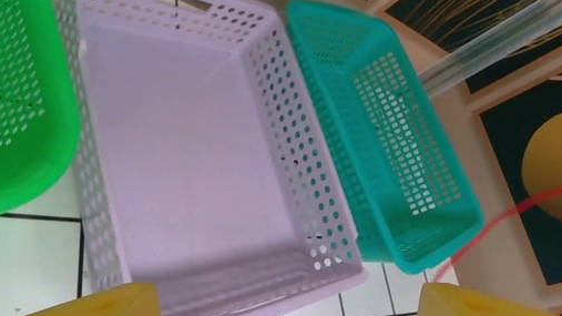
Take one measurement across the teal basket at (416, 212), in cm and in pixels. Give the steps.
Actual span ≈ 35.9 cm
Edges: (348, 10), (432, 265)
Apparent span = √((432 - 348)² + (265 - 10)²) = 268 px
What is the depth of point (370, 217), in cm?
46.9
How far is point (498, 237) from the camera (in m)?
0.737
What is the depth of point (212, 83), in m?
0.529
